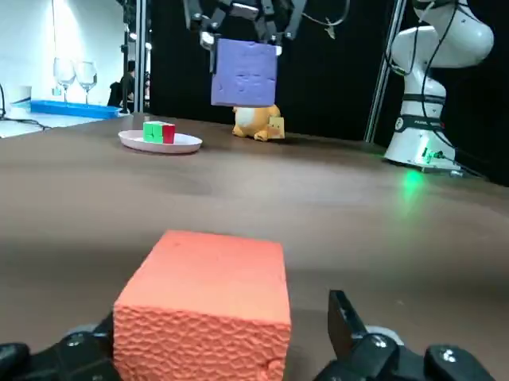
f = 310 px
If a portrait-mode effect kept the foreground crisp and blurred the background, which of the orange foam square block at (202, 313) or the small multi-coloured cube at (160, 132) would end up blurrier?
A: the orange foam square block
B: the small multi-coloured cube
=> B
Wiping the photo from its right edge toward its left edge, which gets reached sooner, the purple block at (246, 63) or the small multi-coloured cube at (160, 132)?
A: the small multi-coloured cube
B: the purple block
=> B
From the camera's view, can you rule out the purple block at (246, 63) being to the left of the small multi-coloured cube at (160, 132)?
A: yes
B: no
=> A
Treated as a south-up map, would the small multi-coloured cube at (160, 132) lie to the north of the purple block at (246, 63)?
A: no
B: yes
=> B
